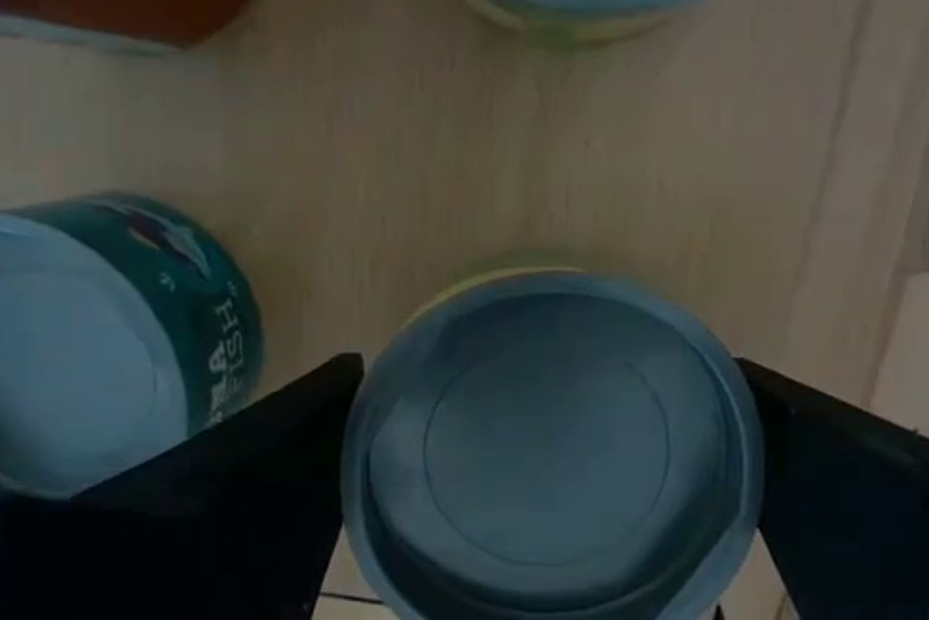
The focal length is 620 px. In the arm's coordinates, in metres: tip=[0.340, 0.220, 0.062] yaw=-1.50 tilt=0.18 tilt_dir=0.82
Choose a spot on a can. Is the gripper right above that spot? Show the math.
Can: pixel (549, 440)
Going straight down, the gripper lands at: (556, 390)
Gap right in the picture ~ 0.000 m
Gap up in the picture ~ -0.004 m
Picture right, in the arm's axes = (cos(yaw), sin(yaw)) = (cos(-1.50), sin(-1.50)) = (0.071, -0.997)
Picture up, in the arm's axes = (-sin(yaw), cos(yaw)) = (0.997, 0.071)
Move = gap right * picture right + gap up * picture up = 0.000 * (0.071, -0.997) + (-0.004) * (0.997, 0.071) = (-0.004, 0.000) m
Target = tip + move = (0.340, 0.220) + (-0.004, 0.000) = (0.336, 0.220) m
Distance to move = sqrt((-0.004)**2 + 0.000**2) = 0.004 m
Lined up (within 0.02 m)? 0.004 < 0.02, so yes
